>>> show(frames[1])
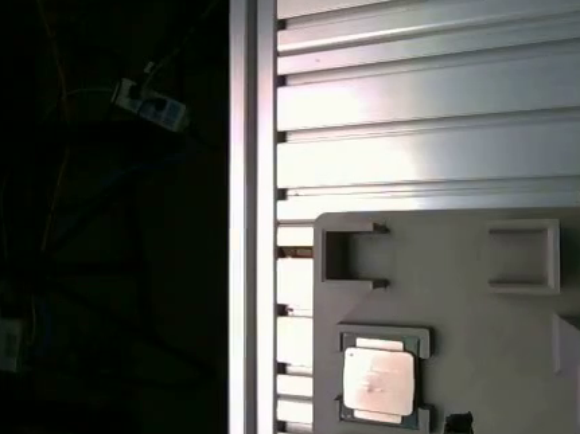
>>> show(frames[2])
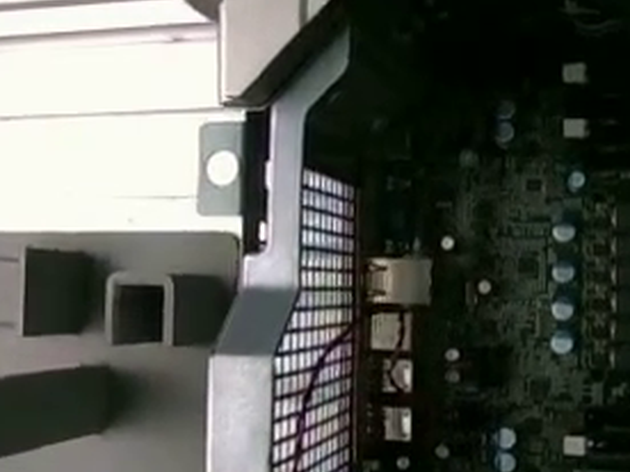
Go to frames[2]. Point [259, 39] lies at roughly 200 millimeters from the camera.
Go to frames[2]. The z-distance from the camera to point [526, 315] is 299 millimeters.
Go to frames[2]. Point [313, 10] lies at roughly 196 millimeters from the camera.
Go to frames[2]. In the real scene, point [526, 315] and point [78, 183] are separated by 191 millimeters, point to point.
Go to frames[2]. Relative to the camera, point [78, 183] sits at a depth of 377 millimeters.
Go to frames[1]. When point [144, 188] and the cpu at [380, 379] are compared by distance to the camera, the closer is the cpu at [380, 379].
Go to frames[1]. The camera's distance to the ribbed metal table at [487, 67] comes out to 308 millimeters.
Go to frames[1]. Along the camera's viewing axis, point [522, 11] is 301 millimeters out.
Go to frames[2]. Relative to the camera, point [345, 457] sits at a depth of 278 millimeters.
